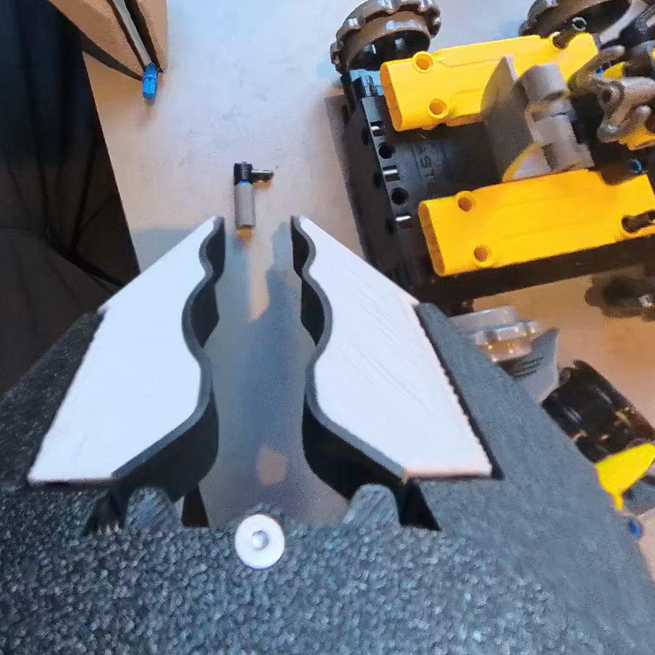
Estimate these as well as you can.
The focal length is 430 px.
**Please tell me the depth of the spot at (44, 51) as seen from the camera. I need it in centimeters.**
From the viewpoint of this photo, the spot at (44, 51) is 25.7 centimeters away.

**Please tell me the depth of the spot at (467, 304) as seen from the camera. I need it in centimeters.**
From the viewpoint of this photo, the spot at (467, 304) is 15.0 centimeters away.

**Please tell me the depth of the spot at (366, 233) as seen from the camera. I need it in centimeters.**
From the viewpoint of this photo, the spot at (366, 233) is 16.8 centimeters away.

